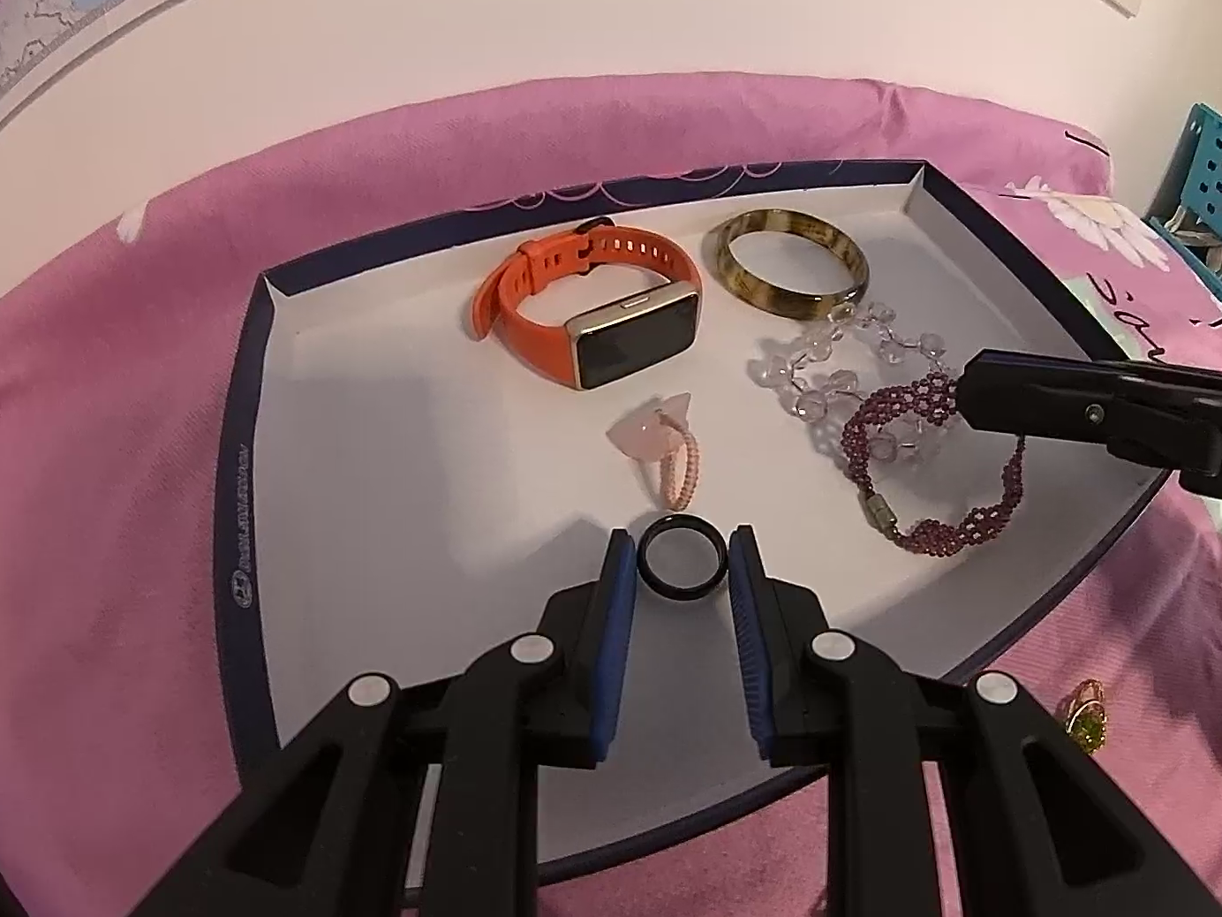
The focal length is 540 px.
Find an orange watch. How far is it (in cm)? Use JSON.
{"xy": [602, 344], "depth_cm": 15.0}
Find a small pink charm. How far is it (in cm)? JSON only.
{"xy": [656, 432], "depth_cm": 15.1}
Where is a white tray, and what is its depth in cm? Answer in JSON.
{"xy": [411, 488], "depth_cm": 13.4}
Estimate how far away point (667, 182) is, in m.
0.193
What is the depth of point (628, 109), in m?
0.235
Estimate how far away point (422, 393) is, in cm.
15.4
